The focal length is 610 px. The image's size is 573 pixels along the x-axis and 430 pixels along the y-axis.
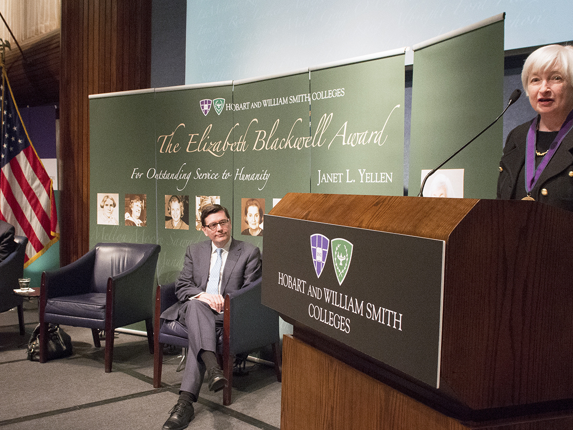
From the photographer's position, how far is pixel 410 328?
98 cm

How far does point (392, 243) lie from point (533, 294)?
0.24 meters

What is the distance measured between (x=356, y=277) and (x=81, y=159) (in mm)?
5053

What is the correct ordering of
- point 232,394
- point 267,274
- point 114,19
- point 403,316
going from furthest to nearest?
point 114,19 → point 232,394 → point 267,274 → point 403,316

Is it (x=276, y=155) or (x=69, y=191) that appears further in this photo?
(x=69, y=191)

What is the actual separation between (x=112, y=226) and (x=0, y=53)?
12.5ft

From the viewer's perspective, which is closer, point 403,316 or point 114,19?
point 403,316

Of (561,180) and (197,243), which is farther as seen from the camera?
(197,243)

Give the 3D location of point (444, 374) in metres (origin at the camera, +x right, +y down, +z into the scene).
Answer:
(0.23, 0.23, 0.89)

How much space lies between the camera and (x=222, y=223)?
3.87m

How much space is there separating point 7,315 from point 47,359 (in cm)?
205

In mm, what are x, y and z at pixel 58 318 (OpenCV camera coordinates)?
(-1588, 724, 4259)

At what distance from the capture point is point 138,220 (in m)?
5.01

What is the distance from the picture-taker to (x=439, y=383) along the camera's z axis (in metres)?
0.89

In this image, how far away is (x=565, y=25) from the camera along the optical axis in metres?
3.10

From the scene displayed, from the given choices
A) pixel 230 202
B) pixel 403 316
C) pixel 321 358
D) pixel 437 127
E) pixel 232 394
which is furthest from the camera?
pixel 230 202

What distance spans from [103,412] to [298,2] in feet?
9.67

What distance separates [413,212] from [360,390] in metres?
0.42

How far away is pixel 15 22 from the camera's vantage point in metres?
7.45

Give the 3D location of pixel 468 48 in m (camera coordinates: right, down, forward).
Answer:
(0.85, -0.77, 2.89)

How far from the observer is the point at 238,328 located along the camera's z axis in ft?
11.6

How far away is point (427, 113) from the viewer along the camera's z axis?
3174 millimetres

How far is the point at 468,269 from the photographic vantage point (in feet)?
2.96
